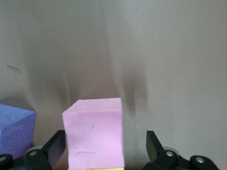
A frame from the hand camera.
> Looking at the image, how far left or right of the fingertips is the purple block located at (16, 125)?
left by 106 millimetres
